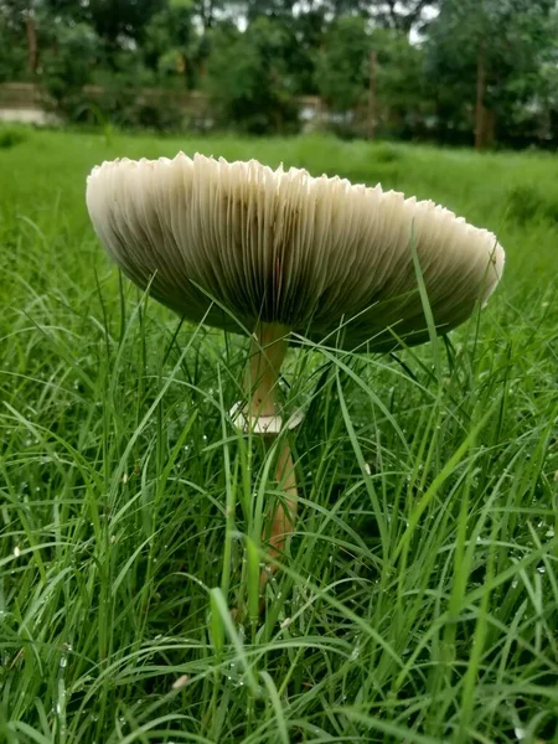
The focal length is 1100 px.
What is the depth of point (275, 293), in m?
0.45
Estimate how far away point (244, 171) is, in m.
0.43
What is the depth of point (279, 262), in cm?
44.1
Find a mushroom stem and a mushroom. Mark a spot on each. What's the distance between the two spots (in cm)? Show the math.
Mushroom stem: at (269, 407), depth ~ 46.2 cm
Mushroom: at (288, 264), depth ~ 44.2 cm
Gap across the image ~ 5.8 cm
Depth gap = 46.2 - 44.2 = 2.0 cm
Straight-line distance = sqrt(gap across the image**2 + depth gap**2) = sqrt(5.8**2 + 2.0**2) = 6.1 cm
